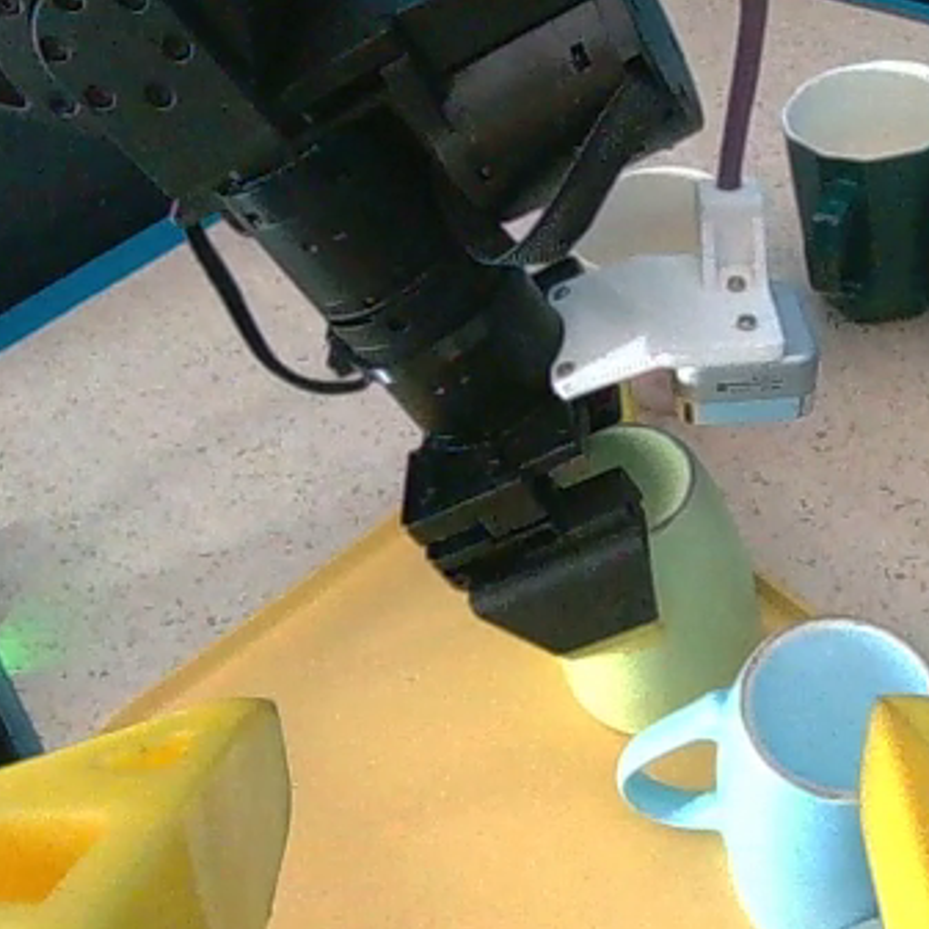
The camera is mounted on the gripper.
**Question:** Where's the blue handle near column 671, row 806 relative to the claw, left or right?
(a) right
(b) left
**Answer:** a

**Question:** What's the left/right, up/down, in/out move that gets the jaws onto the tray near column 470, row 855?
(a) 3.4 centimeters to the left / 27.0 centimeters up / 20.4 centimeters forward
(b) 3.4 centimeters to the right / 27.0 centimeters up / 20.4 centimeters forward
(c) 3.4 centimeters to the right / 27.0 centimeters down / 20.4 centimeters forward
(d) 3.4 centimeters to the left / 27.0 centimeters down / 20.4 centimeters forward
**Answer:** d

**Question:** vertical offset of the blue handle near column 671, row 806 from the tool axis in the gripper's frame?
(a) 23.6 centimeters up
(b) 23.6 centimeters down
**Answer:** b

**Question:** Give the along-axis distance from the fingertip plane to the blue handle near column 671, row 806.
(a) 19.7 centimeters
(b) 34.7 centimeters
**Answer:** a

